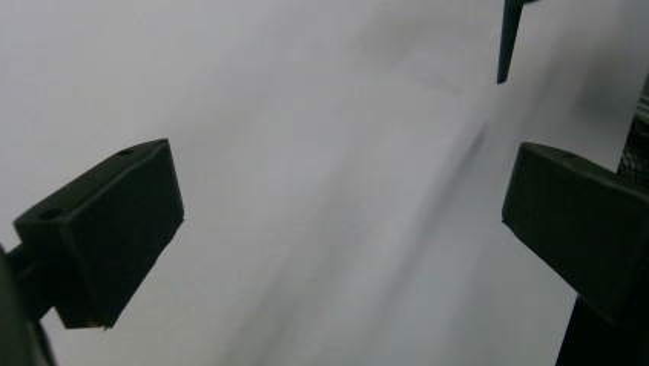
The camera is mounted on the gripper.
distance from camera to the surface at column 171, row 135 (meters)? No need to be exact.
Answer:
The depth is 0.20 meters.
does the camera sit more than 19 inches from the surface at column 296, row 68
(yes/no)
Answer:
no
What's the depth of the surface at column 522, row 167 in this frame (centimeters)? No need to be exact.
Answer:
Depth: 8 centimeters.
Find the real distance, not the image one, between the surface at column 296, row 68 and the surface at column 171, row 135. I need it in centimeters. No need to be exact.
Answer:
roughly 9 centimeters
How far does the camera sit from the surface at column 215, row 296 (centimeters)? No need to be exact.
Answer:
I'd estimate 16 centimeters.
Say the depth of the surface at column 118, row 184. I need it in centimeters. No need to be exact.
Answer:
Its depth is about 7 centimeters.
